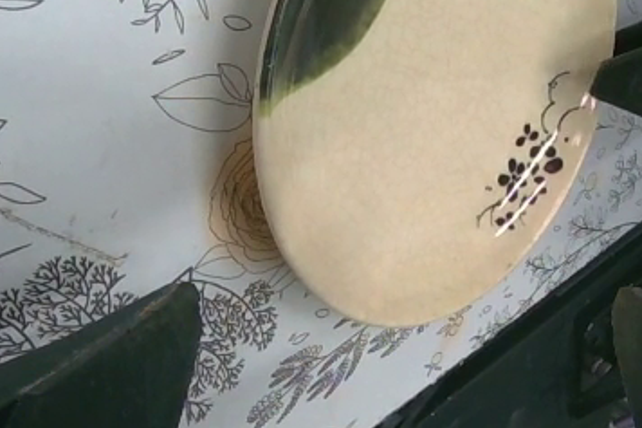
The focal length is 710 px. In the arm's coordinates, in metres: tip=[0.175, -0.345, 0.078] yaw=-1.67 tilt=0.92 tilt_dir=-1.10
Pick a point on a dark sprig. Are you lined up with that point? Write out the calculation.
Dark sprig: pixel (525, 165)
Spot straight below the gripper: (278, 241)
Error right in the image ≈ 0.115 m
Error up in the image ≈ -0.012 m (measured in the arm's xy plane; from this camera angle, the point appears above the landing spot)
Image right, in the arm's axes = (cos(yaw), sin(yaw)) = (cos(-1.67), sin(-1.67)) = (-0.099, -0.995)
Image up, in the arm's axes = (-sin(yaw), cos(yaw)) = (0.995, -0.099)
Move = error right * image right + error up * image up = 0.115 * (-0.099, -0.995) + (-0.012) * (0.995, -0.099) = (-0.023, -0.113) m
Goal = tip + move = (0.175, -0.345) + (-0.023, -0.113) = (0.152, -0.458) m
Length of the move = sqrt((-0.023)^2 + (-0.113)^2) = 0.115 m
Lined up (within 0.02 m)? 0.115 >= 0.02, so no
